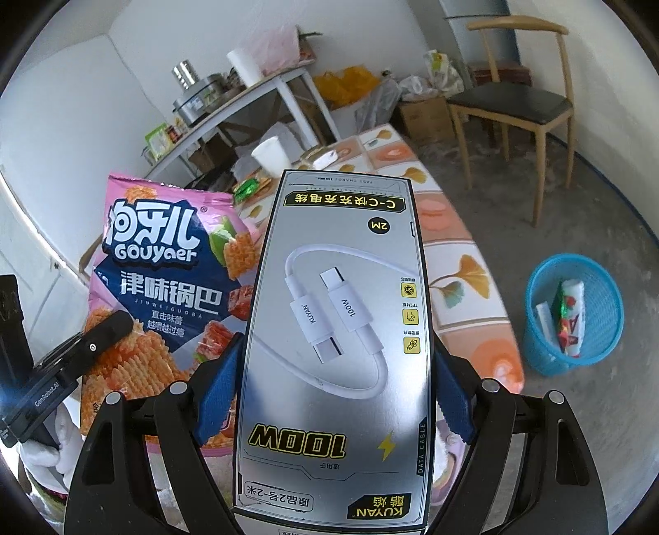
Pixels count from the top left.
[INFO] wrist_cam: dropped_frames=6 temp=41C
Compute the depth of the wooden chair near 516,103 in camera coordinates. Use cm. 50.2 centimetres
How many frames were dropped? The log shows 6 dropped frames.
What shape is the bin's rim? Round
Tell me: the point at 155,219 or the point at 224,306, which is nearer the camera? The point at 155,219
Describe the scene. A black gripper holds a silver cable box upside down in front of the camera, next to a colourful snack bag. Behind them are a table with a patterned cover, a white side table with kitchen items, a wooden chair and a blue waste bin on a grey floor.
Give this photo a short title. Gripper Holding a Cable Box
